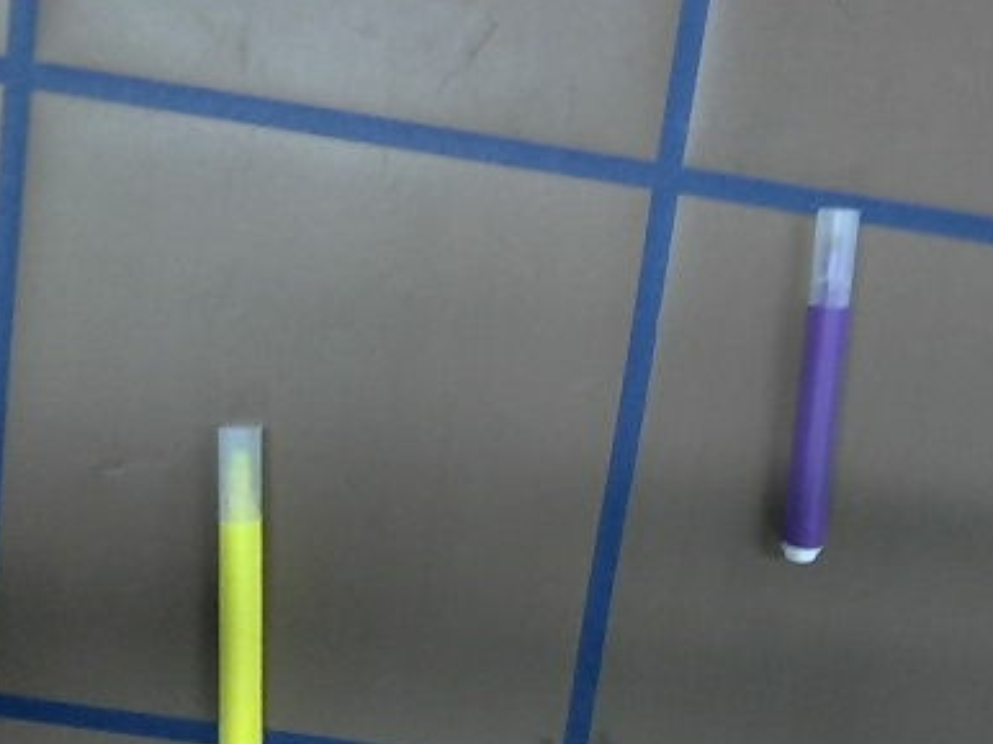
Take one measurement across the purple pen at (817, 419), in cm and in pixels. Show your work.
Actual size ≈ 13.3 cm
Edge pixels: (802, 563), (840, 210)
Apparent size = √((840 − 802)² + (563 − 210)²) = 355 px
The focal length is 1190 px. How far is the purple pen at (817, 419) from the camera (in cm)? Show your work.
Depth = focal length × actual size / apparent size = 1190 × 13.3 / 355 = 44.6 cm
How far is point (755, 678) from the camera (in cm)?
47.3
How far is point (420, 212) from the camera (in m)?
0.439
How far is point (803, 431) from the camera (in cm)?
44.9
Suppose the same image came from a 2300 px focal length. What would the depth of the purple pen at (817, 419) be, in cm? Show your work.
Depth = focal length × actual size / apparent size = 2300 × 13.3 / 355 = 86.2 cm
